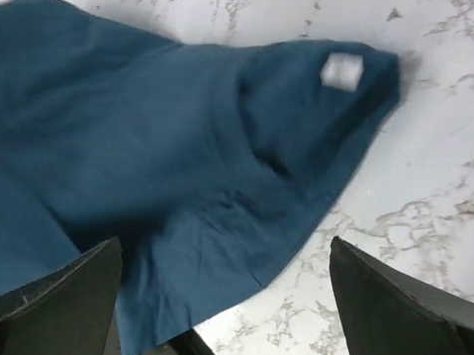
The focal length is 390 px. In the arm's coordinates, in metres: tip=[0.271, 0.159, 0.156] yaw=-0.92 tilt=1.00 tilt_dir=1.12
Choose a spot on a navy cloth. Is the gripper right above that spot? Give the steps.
Navy cloth: at (74, 129)
Going straight down, the gripper lands at: (348, 222)
Gap right in the picture ≈ -0.171 m
Gap up in the picture ≈ 0.069 m
Picture right, in the arm's axes = (cos(yaw), sin(yaw)) = (cos(-0.92), sin(-0.92)) = (0.606, -0.796)
Picture up, in the arm's axes = (-sin(yaw), cos(yaw)) = (0.796, 0.606)
Move = gap right × picture right + gap up × picture up = -0.171 × (0.606, -0.796) + 0.069 × (0.796, 0.606) = (-0.049, 0.178) m
Goal = tip + move = (0.271, 0.159) + (-0.049, 0.178) = (0.222, 0.337) m
Distance to move = √((-0.049)² + 0.178²) = 0.185 m
Lined up (within 0.02 m)? 0.185 ≥ 0.02, so no
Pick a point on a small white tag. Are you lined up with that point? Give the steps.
Small white tag: at (342, 71)
Going straight down, the gripper lands at: (348, 222)
Gap right in the picture ≈ 0.009 m
Gap up in the picture ≈ 0.094 m
Picture right, in the arm's axes = (cos(yaw), sin(yaw)) = (cos(-0.92), sin(-0.92)) = (0.606, -0.796)
Picture up, in the arm's axes = (-sin(yaw), cos(yaw)) = (0.796, 0.606)
Move = gap right × picture right + gap up × picture up = 0.009 × (0.606, -0.796) + 0.094 × (0.796, 0.606) = (0.080, 0.050) m
Goal = tip + move = (0.271, 0.159) + (0.080, 0.050) = (0.351, 0.209) m
Distance to move = √(0.080² + 0.050²) = 0.094 m
Lined up (within 0.02 m)? 0.094 ≥ 0.02, so no
